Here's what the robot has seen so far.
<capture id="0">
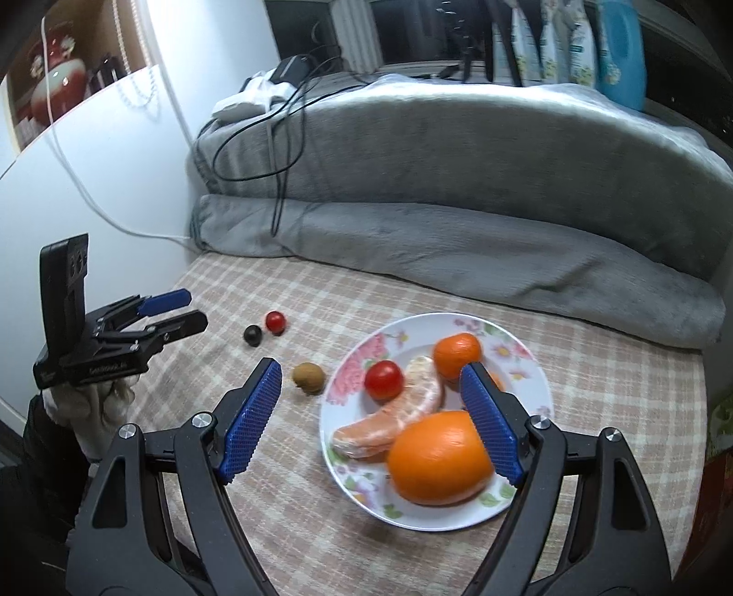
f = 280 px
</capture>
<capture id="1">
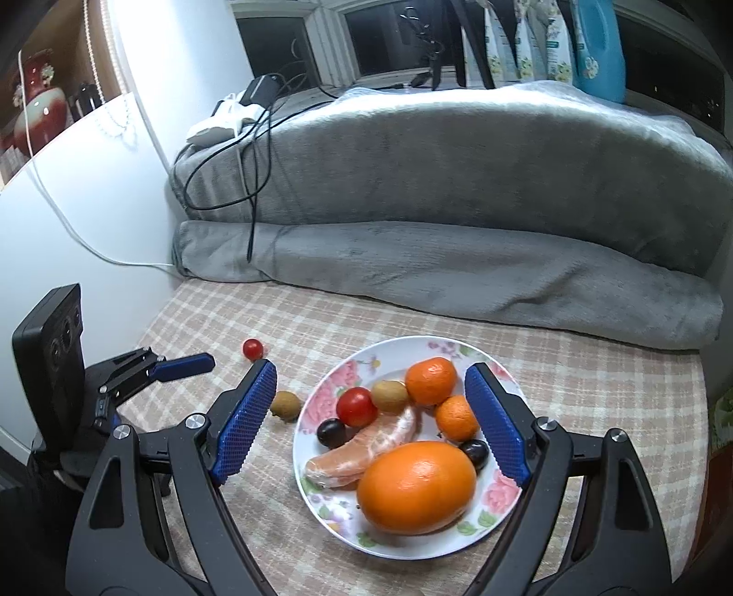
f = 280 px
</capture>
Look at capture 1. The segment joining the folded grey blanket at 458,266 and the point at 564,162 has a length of 6 inches.
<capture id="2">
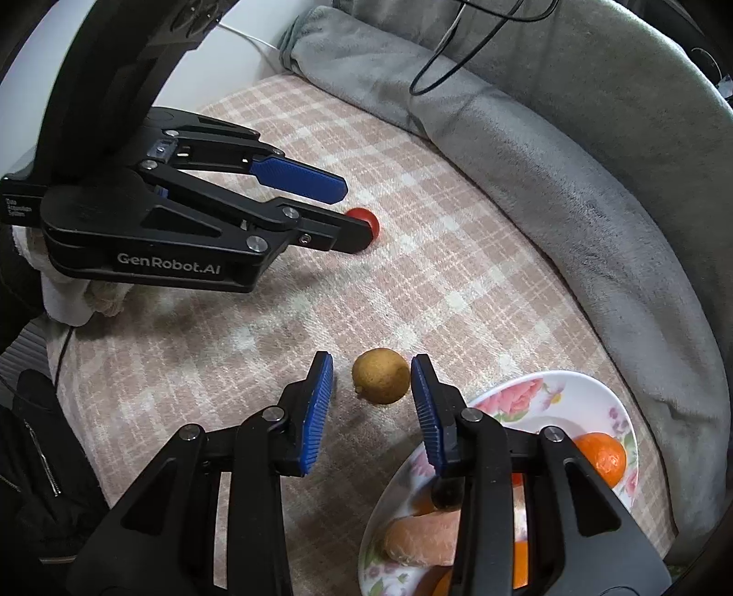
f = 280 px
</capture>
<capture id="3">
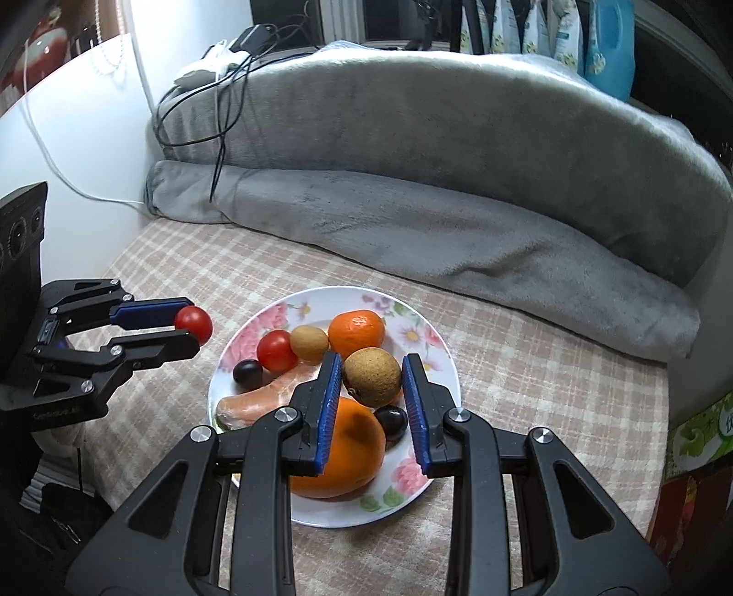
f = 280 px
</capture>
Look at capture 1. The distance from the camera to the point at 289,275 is 15 inches.
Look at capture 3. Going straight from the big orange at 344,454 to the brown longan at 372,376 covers 2 inches.
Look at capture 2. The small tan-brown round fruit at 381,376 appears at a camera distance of 5 inches.
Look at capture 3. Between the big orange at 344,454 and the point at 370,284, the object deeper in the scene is the point at 370,284.
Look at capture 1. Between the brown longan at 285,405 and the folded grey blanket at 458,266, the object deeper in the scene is the folded grey blanket.
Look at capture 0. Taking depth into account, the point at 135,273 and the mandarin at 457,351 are 21 inches apart.
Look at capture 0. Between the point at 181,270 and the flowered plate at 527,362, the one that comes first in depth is the flowered plate at 527,362.
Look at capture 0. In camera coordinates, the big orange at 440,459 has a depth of 5 inches.
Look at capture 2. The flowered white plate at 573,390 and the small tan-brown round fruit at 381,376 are 4 inches apart.
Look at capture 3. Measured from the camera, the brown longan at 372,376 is 5 inches away.
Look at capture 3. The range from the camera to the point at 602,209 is 7 inches.
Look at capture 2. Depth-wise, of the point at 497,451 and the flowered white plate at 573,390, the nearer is the point at 497,451.
